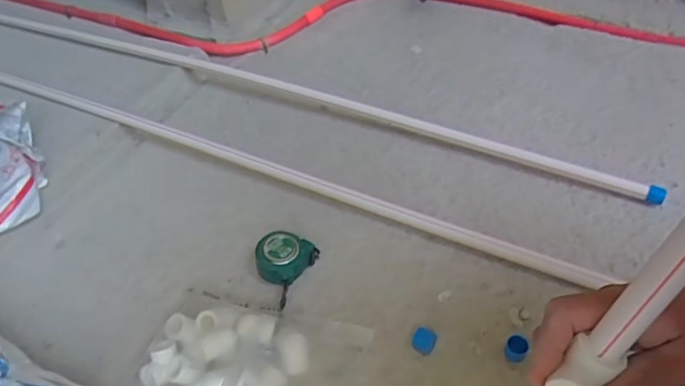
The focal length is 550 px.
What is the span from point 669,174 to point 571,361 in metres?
0.560

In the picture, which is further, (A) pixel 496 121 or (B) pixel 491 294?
(A) pixel 496 121

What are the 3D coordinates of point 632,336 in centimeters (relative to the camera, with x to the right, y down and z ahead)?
(16.1, 7.9, 30.4)

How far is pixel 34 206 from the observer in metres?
0.791

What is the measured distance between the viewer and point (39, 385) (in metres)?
0.500

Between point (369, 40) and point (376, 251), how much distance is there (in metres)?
0.485

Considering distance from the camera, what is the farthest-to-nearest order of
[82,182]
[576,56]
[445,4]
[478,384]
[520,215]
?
[445,4], [576,56], [82,182], [520,215], [478,384]

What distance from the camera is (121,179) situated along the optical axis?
0.824 m

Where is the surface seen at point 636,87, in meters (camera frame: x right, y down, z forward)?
(0.483, -0.174, 0.904)

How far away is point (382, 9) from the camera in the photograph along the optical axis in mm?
1111

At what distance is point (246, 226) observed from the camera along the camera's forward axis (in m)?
0.757

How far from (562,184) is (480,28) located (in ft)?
1.386

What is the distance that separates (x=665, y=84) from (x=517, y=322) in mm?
546

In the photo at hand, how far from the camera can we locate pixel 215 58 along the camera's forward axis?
1055 millimetres

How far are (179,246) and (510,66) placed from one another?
0.645 metres

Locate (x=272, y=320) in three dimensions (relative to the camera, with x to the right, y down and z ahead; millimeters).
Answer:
(-79, 143, 615)

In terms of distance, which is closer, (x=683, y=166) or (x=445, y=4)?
(x=683, y=166)

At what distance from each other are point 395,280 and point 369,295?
4.2cm

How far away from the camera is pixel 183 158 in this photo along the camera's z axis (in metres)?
0.859

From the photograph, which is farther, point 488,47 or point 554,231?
point 488,47

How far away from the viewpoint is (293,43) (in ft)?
3.413

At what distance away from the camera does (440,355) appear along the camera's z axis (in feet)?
1.988

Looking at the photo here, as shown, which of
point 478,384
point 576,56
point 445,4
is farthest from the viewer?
point 445,4
